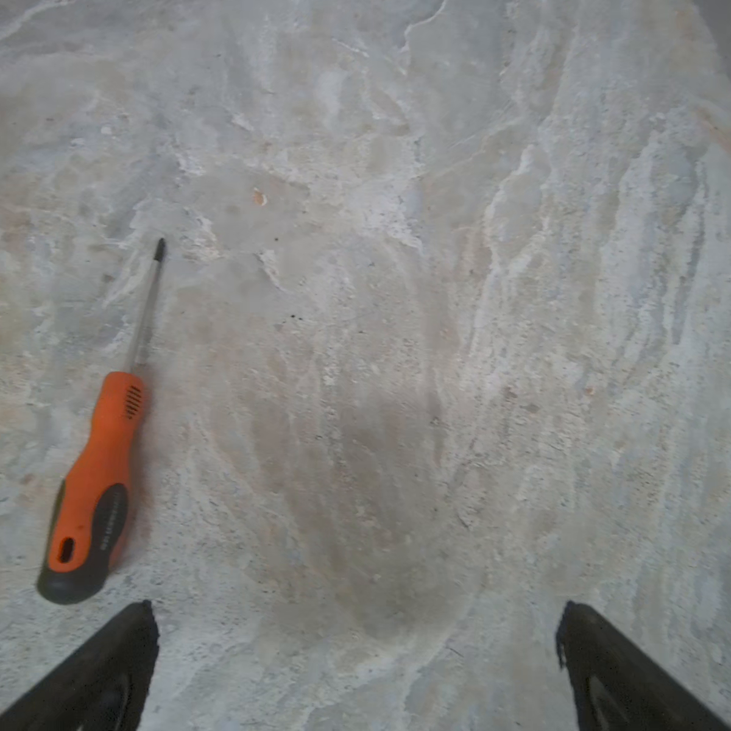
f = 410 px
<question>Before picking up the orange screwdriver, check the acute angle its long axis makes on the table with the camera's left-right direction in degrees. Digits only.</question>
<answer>87</answer>
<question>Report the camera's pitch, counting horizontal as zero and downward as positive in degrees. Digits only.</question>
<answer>68</answer>
